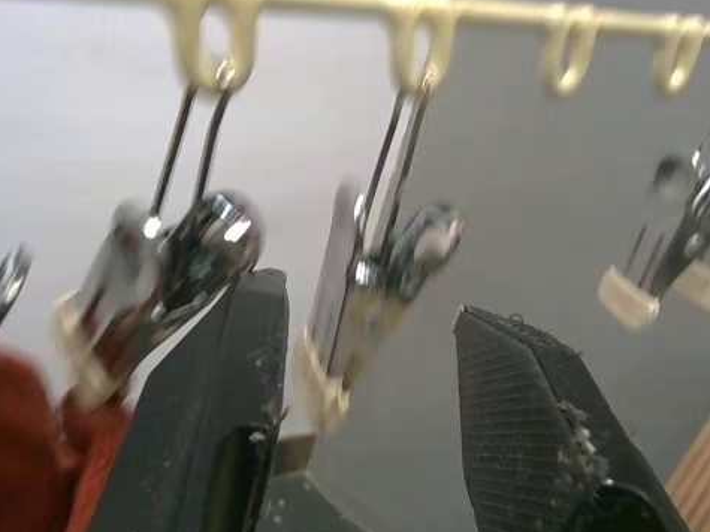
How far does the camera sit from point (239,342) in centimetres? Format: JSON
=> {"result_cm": 7.5}
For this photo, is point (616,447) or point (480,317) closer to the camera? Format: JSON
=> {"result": "point (616,447)"}
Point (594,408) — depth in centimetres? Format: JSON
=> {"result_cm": 7.5}
